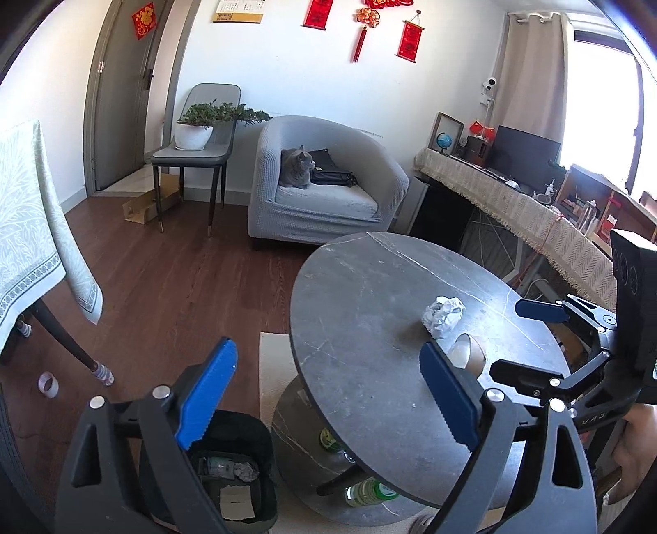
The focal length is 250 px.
What is the depth value of pixel x=346, y=377?
A) 8.0 inches
B) 4.6 inches
C) 1.5 inches
D) 2.6 inches

A

Which of pixel x=242, y=465 or pixel x=258, y=265 is the shorter distance from the camera?
A) pixel x=242, y=465
B) pixel x=258, y=265

A

how far apart pixel x=242, y=465 and pixel x=150, y=307
A) 26.1 inches
B) 16.6 inches

A

Quick one: pixel x=147, y=334 nearer the lens than pixel x=372, y=295?
A) No
B) Yes

A

does pixel x=146, y=259 exceed 80 inches in distance from the camera
A) No
B) Yes

A

Estimate depth: pixel x=150, y=307.
A) 60.8 inches
B) 15.7 inches
C) 119.5 inches
D) 30.9 inches

D

What's the as-the-crow-flies distance from pixel x=258, y=265 to pixel x=147, y=334?
A) 23.7 inches
B) 15.2 inches
C) 37.0 inches
D) 9.8 inches

A

